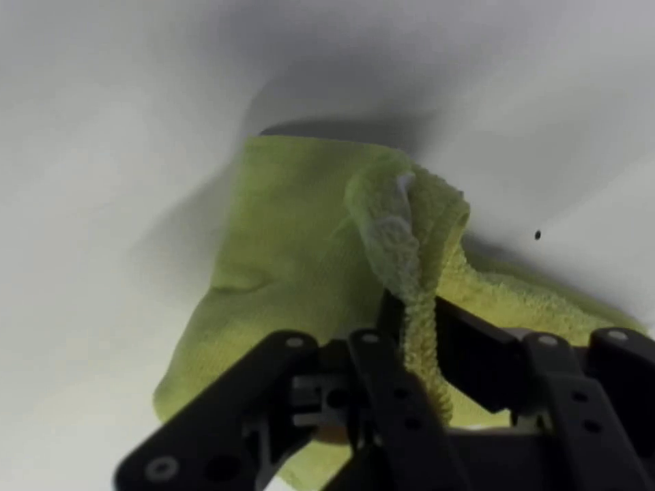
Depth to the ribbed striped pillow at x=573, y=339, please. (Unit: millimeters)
ribbed striped pillow not visible

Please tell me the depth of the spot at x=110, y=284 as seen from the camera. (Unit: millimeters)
about 246 millimeters

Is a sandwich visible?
no

